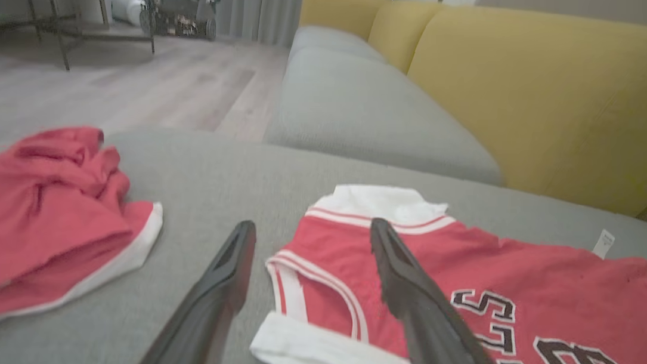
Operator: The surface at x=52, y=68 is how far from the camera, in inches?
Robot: 59.2 in
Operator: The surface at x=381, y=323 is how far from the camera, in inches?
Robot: 8.5 in
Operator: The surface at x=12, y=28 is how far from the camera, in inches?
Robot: 77.1 in
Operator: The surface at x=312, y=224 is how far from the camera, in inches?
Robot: 11.3 in
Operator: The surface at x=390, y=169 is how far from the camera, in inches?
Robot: 18.2 in
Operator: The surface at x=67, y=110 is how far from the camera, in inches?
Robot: 45.6 in
